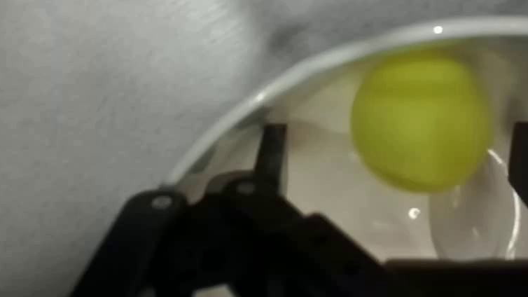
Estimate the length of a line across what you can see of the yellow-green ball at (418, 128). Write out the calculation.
Physical span ≈ 4.7 cm
Edge pixels: (390, 184), (454, 57)
Span in the image = √((454 − 390)² + (184 − 57)²) = 142 px
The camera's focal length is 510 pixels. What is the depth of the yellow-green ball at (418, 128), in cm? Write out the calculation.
Distance from the camera = focal length × physical span / span in the image = 510 × 4.7 / 142 = 16.9 cm
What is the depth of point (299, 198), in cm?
19.3
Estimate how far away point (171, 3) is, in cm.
18.6
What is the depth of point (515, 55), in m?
0.18
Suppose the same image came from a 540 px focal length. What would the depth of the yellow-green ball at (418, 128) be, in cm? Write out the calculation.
Distance from the camera = focal length × physical span / span in the image = 540 × 4.7 / 142 = 17.9 cm
